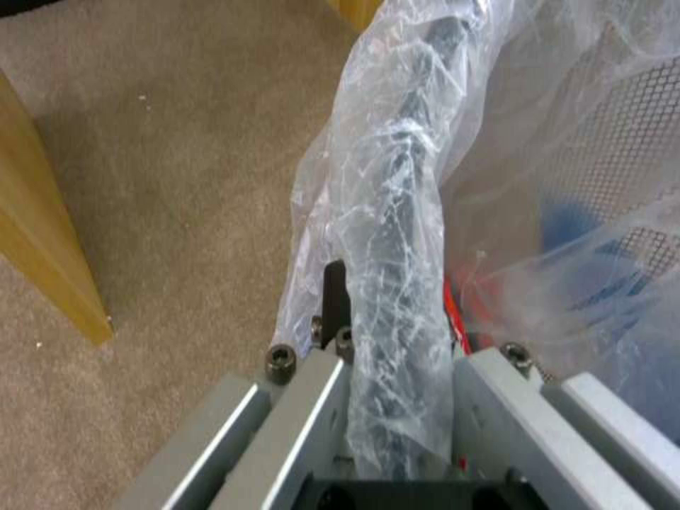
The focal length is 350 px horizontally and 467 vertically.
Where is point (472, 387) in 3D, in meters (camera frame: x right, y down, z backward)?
(0.034, 0.025, -0.087)

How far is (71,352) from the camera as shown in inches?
17.98

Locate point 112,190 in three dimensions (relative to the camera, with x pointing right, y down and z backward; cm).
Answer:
(-37.1, -8.3, -56.7)

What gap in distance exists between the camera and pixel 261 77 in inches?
28.12

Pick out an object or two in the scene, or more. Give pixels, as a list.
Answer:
- trash bin (397, 234)

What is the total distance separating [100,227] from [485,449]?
24.12 inches

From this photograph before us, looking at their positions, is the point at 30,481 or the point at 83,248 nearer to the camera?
the point at 30,481

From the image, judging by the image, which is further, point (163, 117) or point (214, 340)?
point (163, 117)

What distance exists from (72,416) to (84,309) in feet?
0.338

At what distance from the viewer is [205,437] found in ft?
0.238

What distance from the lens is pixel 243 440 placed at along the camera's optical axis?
0.080m

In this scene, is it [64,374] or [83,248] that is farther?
[83,248]

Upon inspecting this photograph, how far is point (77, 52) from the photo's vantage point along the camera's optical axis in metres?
0.693

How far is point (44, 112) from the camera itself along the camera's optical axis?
621 millimetres

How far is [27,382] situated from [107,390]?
0.325ft

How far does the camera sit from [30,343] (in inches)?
18.00

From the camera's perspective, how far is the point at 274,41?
2.520ft

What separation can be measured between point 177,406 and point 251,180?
0.296m
